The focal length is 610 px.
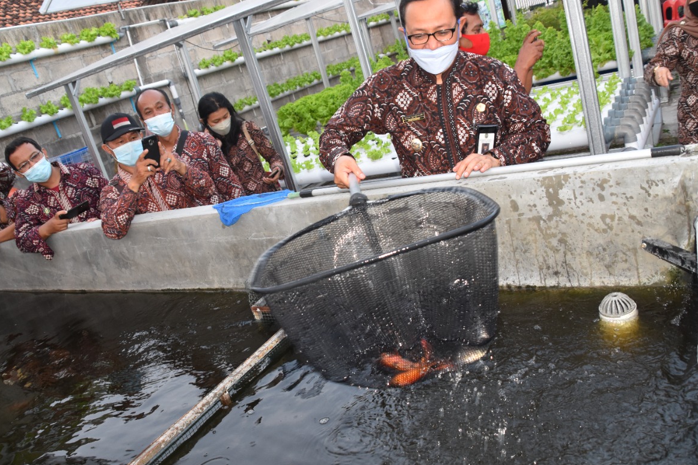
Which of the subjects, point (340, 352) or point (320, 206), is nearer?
point (340, 352)

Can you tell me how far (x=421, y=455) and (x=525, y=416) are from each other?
0.42 meters

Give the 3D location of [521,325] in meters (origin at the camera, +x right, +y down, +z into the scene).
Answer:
(0.84, 0.45, 2.99)

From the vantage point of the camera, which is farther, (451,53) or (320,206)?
(320,206)

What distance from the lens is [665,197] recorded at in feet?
9.16

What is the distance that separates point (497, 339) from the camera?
2927 mm

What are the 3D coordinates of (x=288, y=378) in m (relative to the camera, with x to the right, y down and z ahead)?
(-0.31, 0.74, 3.12)

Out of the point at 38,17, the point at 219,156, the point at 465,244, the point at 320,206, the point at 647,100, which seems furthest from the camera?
the point at 38,17

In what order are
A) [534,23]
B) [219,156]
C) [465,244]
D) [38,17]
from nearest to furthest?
1. [465,244]
2. [219,156]
3. [534,23]
4. [38,17]

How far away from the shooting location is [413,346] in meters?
2.26

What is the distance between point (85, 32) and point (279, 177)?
8.19m

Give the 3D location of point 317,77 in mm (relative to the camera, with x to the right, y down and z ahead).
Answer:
(-841, -4155, 16485)

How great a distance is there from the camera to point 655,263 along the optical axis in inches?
116

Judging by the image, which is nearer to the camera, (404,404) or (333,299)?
(333,299)

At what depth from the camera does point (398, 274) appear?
203 cm

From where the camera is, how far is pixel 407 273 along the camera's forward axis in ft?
6.70

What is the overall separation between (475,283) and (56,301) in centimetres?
468

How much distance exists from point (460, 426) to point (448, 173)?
139cm

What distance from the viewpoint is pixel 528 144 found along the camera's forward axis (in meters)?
3.04

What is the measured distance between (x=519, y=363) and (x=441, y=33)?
1.52m

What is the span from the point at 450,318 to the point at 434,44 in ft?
4.43

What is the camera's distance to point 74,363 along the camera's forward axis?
409 cm

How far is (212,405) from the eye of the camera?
112 inches
